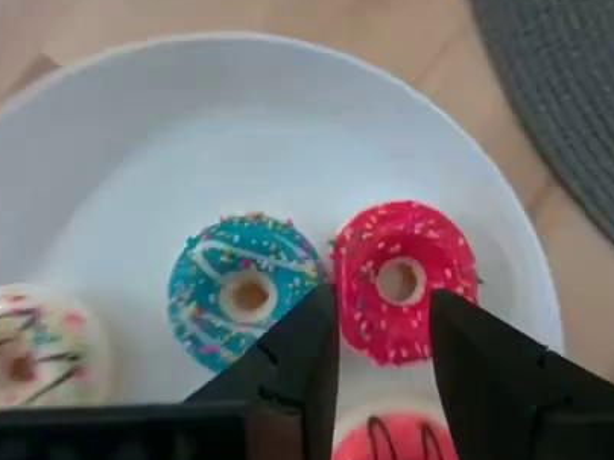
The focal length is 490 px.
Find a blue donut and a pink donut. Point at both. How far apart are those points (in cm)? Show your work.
Blue donut: at (248, 252), depth: about 14.4 cm
Pink donut: at (400, 237), depth: about 15.4 cm
Difference across the image: about 4.6 cm
Depth difference = 15.4 - 14.4 = 1.0 cm
Straight-line distance = sqrt(difference across the image^2 + depth difference^2) = sqrt(4.6^2 + 1.0^2) = 4.7 cm
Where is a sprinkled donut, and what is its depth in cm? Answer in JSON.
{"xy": [18, 354], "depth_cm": 13.9}
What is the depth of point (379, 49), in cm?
18.8
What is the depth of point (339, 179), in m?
0.17
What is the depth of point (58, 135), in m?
0.15
